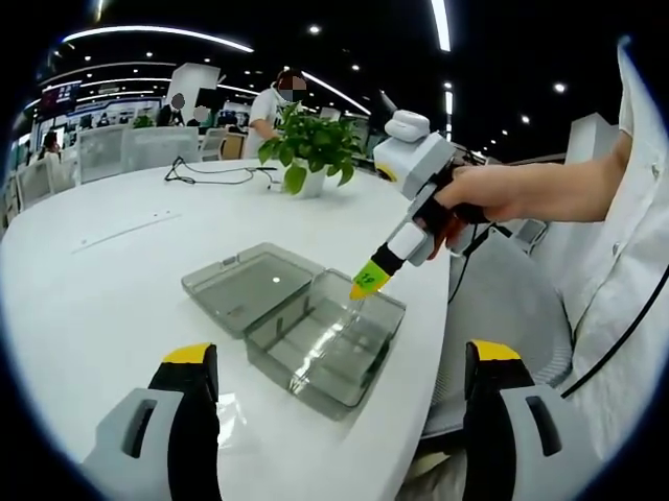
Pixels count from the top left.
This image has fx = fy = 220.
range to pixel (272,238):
16 in
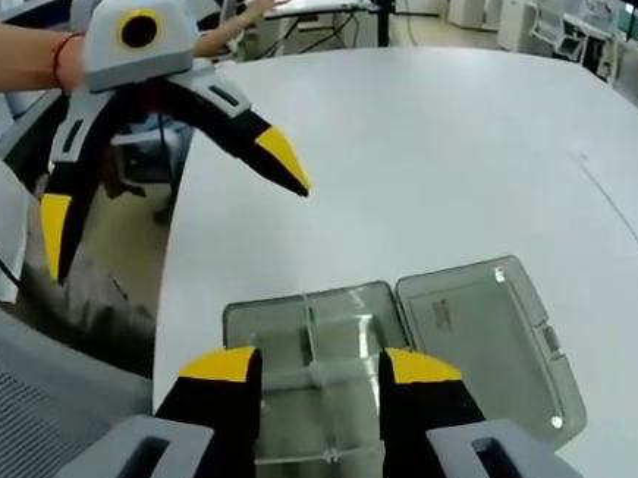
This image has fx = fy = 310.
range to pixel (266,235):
12 in
